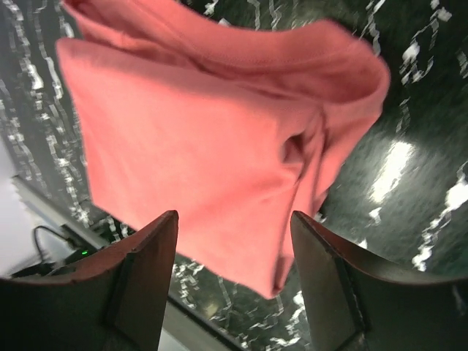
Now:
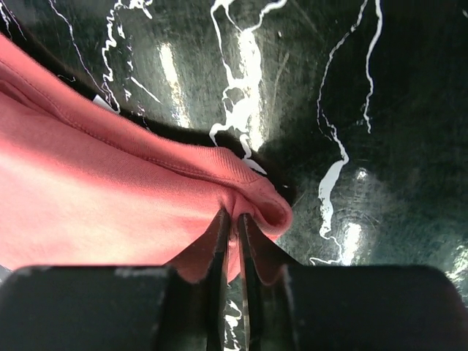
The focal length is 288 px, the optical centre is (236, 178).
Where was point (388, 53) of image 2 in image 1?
out of view
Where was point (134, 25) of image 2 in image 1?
out of view
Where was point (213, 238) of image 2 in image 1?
on the gripper
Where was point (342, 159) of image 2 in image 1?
out of view
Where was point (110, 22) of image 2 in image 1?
out of view
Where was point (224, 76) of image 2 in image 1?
out of view
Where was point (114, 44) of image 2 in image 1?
out of view
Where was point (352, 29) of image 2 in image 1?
out of view
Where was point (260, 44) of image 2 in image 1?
out of view
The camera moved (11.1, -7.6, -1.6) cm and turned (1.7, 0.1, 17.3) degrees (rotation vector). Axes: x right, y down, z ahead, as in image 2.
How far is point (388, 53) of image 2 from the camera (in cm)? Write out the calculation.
Same point in image 1: out of view, so can't triangulate
Depth by eye ≈ 8.9 cm
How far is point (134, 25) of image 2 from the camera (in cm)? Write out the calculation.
Same point in image 1: out of view, so can't triangulate
Depth by eye ≈ 11.8 cm
